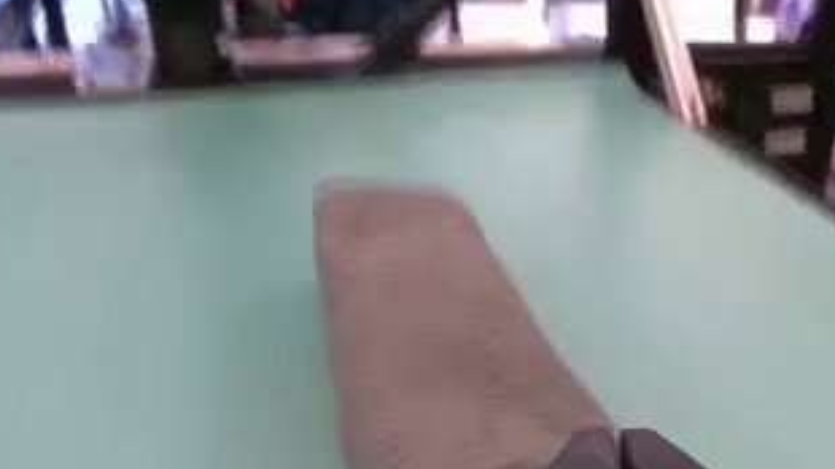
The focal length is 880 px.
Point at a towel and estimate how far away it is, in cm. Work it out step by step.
Pixel: (464, 402)
Opposite edges: (338, 407), (569, 370)
Size in the image = sqrt((569 - 338)**2 + (407 - 370)**2) = 234 px
Physical size ~ 8.1 cm
Distance = focal length * physical size / size in the image = 880 * 8.1 / 234 = 30.5 cm
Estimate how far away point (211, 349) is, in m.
0.40
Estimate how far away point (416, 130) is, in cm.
65.8
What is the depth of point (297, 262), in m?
0.47
